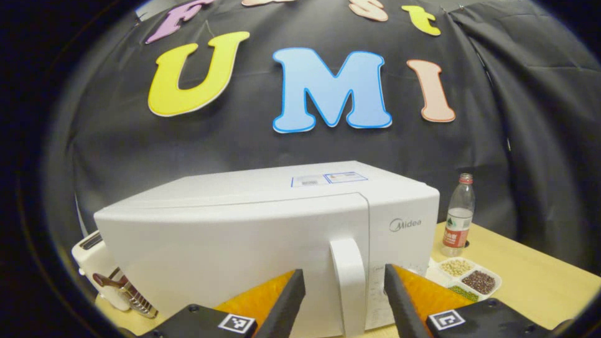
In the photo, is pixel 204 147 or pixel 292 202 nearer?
pixel 292 202

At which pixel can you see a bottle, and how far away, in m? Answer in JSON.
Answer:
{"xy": [458, 216], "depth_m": 0.332}

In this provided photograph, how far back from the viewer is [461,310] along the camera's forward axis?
0.05 meters

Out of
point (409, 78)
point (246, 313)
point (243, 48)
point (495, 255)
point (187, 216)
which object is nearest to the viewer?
point (246, 313)

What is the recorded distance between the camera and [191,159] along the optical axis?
0.52 meters

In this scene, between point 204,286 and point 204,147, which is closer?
point 204,286

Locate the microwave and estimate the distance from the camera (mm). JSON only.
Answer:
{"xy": [264, 244], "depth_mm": 152}

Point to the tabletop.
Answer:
(531, 275)

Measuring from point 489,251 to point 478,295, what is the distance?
21.2cm

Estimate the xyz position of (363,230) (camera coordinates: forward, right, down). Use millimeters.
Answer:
(152, 51, 58)

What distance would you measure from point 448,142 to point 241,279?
2.533ft

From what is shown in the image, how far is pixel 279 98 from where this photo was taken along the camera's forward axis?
547 millimetres

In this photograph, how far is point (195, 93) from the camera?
1.650 ft

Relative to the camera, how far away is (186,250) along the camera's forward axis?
155mm

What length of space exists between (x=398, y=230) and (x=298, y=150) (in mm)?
436

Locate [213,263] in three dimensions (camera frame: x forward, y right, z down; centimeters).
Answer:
(15.7, -8.7, 9.7)

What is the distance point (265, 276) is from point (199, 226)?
0.254ft

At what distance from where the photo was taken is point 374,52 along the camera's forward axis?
571 millimetres

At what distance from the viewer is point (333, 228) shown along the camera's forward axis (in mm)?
150

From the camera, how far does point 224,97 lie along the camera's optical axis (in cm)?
52.1
